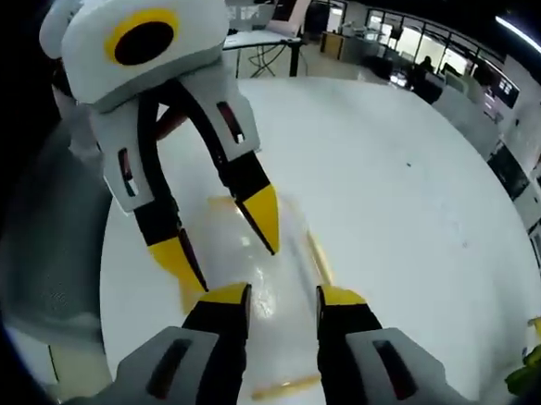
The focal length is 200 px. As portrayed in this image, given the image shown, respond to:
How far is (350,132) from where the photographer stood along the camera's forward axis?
395 mm

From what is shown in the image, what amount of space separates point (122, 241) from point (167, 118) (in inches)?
8.74

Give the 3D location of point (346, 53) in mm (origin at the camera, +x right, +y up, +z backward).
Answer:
(1760, 3522, -3358)

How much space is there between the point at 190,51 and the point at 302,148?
0.303 meters

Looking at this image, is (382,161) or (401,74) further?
(401,74)

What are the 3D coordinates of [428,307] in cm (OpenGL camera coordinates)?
(21.9, -15.0, -17.8)

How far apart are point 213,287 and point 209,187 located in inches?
5.93

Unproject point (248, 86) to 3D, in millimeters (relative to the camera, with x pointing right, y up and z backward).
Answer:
(-71, 362, -533)

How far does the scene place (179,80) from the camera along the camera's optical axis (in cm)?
8.2

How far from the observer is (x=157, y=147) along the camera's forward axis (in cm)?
35.3

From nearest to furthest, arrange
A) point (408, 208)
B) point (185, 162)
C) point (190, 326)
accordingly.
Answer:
point (190, 326) → point (408, 208) → point (185, 162)

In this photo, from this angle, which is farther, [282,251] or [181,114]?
[282,251]

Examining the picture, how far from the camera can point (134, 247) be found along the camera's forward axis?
8.93 inches

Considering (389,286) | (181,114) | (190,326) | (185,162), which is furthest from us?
(185,162)

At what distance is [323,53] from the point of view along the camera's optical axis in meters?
3.809

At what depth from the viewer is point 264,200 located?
114mm

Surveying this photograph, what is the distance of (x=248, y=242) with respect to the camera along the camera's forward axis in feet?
0.790

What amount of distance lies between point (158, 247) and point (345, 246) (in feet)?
0.718

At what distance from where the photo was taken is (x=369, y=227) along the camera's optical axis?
0.255 metres

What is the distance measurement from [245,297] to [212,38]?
0.133 meters

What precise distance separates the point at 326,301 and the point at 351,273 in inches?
5.95

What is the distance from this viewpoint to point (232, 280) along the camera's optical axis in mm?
212

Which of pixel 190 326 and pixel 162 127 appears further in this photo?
pixel 162 127
